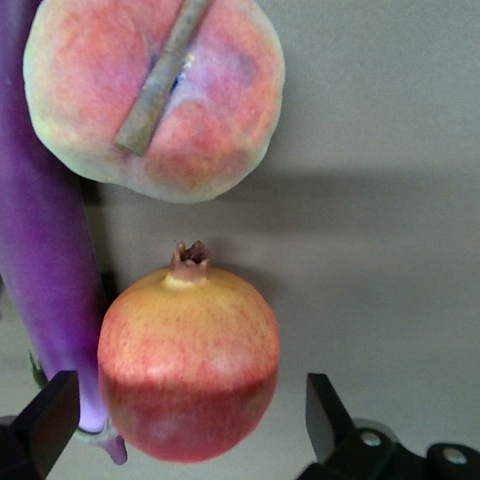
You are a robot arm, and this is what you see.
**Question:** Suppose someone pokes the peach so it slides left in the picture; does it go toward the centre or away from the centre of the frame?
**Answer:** away from the centre

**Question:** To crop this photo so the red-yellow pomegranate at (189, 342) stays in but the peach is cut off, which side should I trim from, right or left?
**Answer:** left

